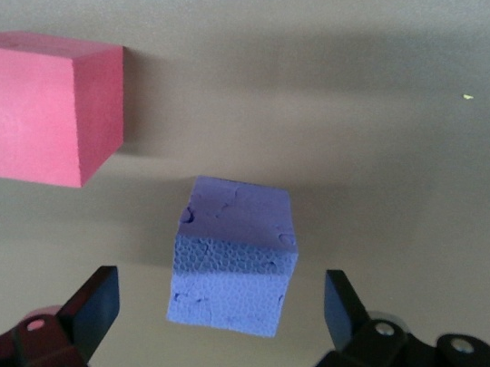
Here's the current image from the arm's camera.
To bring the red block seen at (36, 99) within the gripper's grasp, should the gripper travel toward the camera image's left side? yes
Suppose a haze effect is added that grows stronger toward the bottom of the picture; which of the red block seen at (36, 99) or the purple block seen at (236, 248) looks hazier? the purple block
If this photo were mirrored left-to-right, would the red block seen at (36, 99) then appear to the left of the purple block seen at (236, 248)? no
